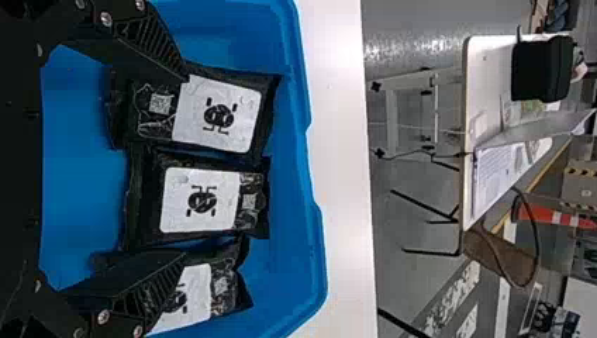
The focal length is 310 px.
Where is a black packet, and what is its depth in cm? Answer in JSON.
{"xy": [207, 114], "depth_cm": 24.6}
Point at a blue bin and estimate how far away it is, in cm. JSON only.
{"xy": [240, 34], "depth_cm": 28.4}
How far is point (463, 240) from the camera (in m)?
1.786
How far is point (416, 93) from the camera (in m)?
1.998
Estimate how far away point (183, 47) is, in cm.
26.6
